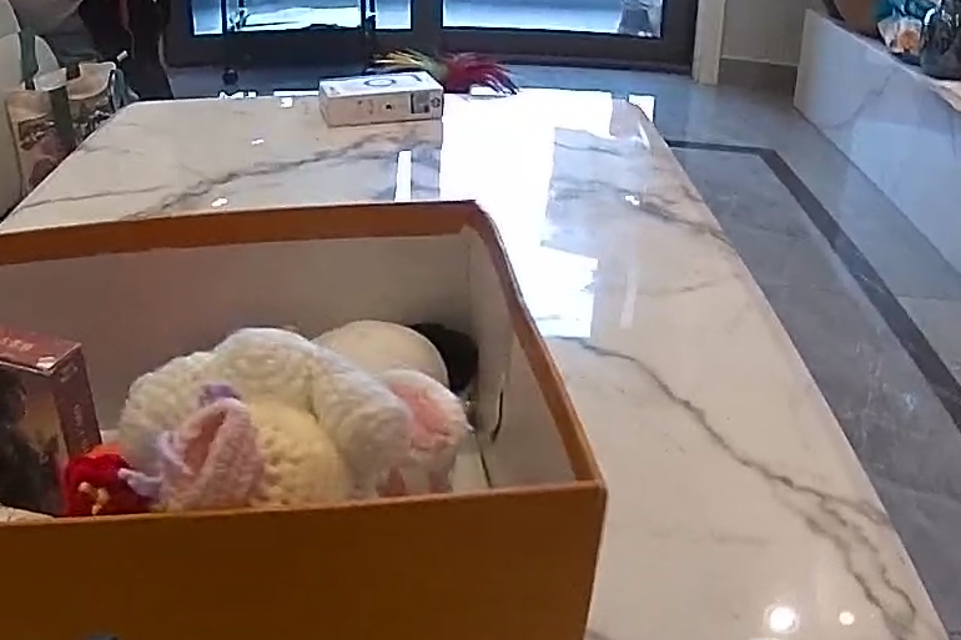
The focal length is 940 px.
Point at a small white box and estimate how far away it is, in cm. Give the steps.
Pixel: (382, 99)
Edges: (320, 104), (444, 93)
Size in pixels = √((444 - 320)² + (104 - 93)²) = 124 px
Actual size ≈ 12.1 cm
Distance from the camera = focal length × actual size / size in pixels = 940 × 12.1 / 124 = 91.7 cm
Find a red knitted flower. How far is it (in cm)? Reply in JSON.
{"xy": [95, 483], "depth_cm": 33.8}
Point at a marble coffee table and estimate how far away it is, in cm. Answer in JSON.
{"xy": [700, 483], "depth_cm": 42.9}
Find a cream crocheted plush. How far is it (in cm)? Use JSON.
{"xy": [275, 412], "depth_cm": 26.2}
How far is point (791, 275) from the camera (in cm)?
152.2
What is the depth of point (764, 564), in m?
0.383
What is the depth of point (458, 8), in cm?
275.0
